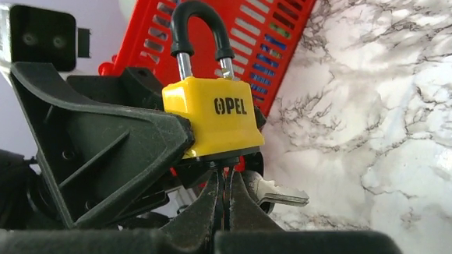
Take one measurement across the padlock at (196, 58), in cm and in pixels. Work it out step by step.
Actual span ~ 7.3 cm
Edges: (182, 3), (222, 157)
Span in the image = sqrt((222 - 182)**2 + (157 - 3)**2) = 159 px
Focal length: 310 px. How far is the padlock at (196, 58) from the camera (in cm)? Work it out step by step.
Distance from the camera = focal length * actual span / span in the image = 310 * 7.3 / 159 = 14.2 cm
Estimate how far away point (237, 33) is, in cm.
42.1
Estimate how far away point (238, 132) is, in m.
0.142
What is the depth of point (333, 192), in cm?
31.2
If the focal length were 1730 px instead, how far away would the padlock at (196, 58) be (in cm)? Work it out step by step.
Distance from the camera = focal length * actual span / span in the image = 1730 * 7.3 / 159 = 79.4 cm
